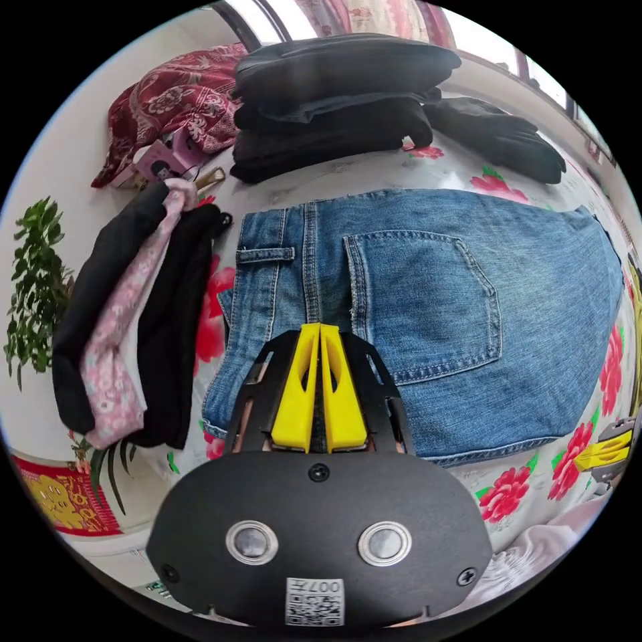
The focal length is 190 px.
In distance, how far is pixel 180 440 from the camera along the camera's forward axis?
0.611 ft

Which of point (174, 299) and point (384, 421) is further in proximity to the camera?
point (174, 299)

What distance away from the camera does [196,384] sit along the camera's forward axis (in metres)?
0.21

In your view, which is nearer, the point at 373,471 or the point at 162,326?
the point at 373,471

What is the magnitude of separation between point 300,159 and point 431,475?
1.395 feet

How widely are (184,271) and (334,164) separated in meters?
0.31

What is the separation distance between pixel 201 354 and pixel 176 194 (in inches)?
9.08

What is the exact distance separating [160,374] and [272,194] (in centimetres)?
32.2

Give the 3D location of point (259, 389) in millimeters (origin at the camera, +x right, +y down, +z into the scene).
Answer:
(-28, 28, 77)

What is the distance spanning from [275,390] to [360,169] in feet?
1.13

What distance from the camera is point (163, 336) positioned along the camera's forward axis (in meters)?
0.19

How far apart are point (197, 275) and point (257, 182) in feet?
0.77

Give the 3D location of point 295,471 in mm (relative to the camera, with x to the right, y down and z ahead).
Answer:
(-8, 43, 46)

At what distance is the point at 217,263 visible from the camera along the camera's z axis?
0.26 m

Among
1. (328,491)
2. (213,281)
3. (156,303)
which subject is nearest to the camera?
(328,491)

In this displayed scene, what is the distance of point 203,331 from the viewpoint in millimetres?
230

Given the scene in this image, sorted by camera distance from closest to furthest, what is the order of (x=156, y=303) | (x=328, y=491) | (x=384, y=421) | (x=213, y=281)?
1. (x=328, y=491)
2. (x=384, y=421)
3. (x=156, y=303)
4. (x=213, y=281)

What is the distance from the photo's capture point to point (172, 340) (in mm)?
196

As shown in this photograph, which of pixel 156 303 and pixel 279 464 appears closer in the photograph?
pixel 279 464

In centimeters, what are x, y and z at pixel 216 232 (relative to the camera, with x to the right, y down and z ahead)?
(-16.8, -14.8, 24.8)

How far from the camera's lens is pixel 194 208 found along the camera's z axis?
224 mm

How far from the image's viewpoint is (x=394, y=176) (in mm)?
227

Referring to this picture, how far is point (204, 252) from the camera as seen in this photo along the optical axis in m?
0.23
